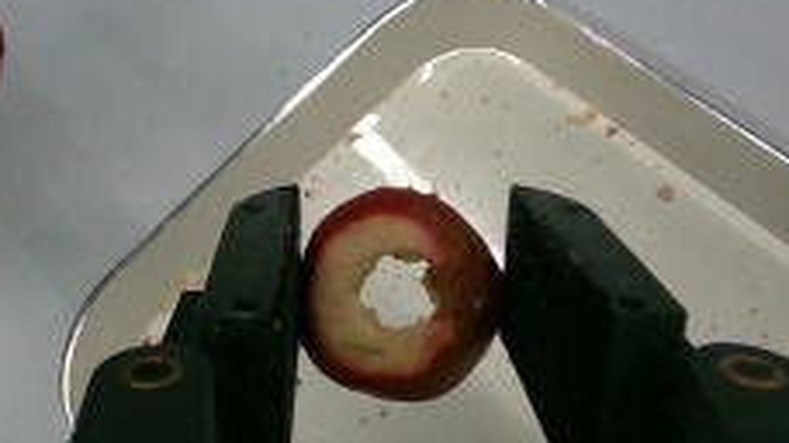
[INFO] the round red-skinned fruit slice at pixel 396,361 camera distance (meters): 0.083
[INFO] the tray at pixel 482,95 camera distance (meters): 0.193
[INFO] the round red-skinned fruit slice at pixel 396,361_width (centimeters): 2.2
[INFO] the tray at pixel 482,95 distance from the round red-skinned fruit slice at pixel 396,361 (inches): 4.8
